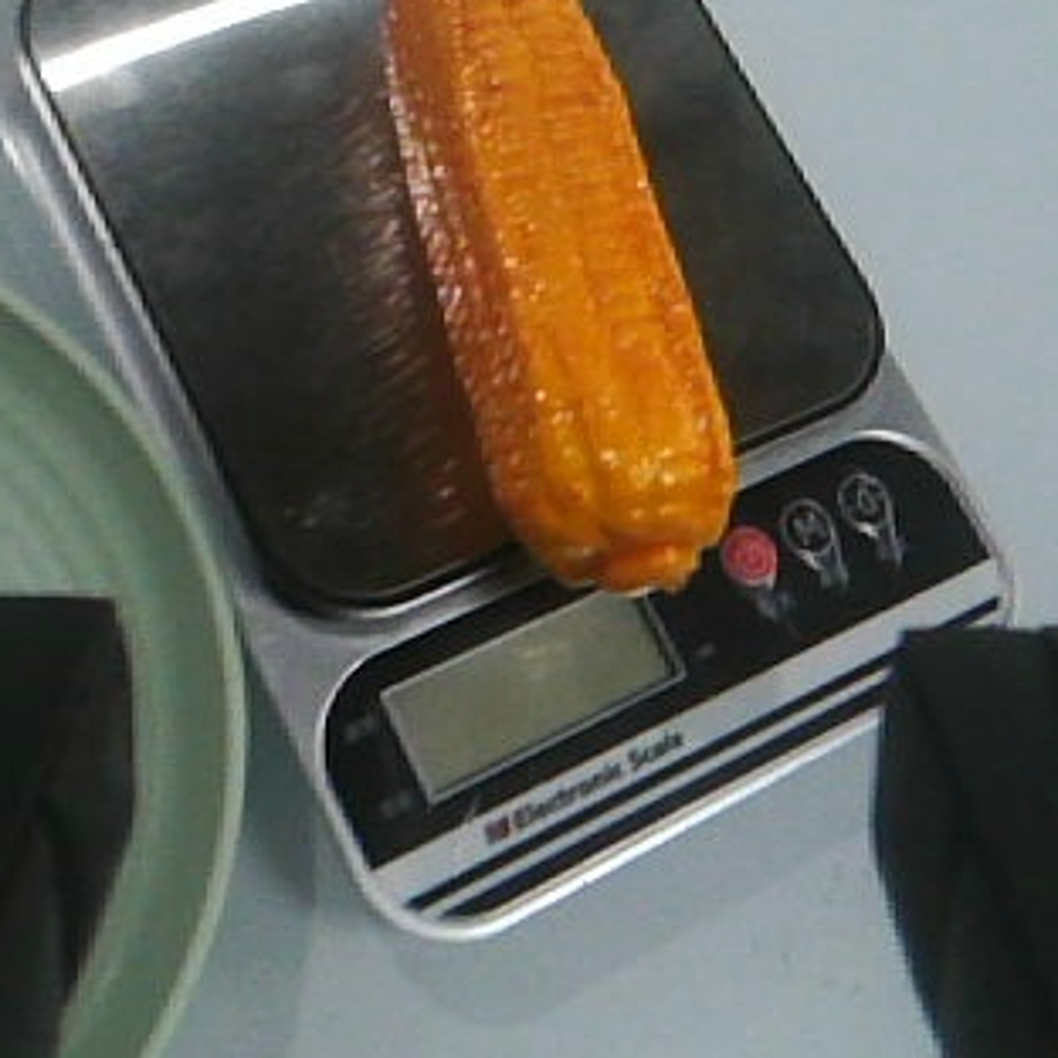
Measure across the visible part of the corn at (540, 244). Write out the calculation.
Physical size ≈ 4.0 cm
Edges: (435, 276), (656, 210)
Apparent size = √((656 - 435)² + (276 - 210)²) = 231 px
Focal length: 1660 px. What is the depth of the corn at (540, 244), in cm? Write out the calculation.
Distance = focal length · physical size / apparent size = 1660 · 4.0 / 231 = 28.7 cm
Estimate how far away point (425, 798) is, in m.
0.29
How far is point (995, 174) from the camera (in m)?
0.41
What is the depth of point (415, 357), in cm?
30.4
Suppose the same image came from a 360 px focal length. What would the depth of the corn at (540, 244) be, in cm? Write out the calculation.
Distance = focal length · physical size / apparent size = 360 · 4.0 / 231 = 6.2 cm
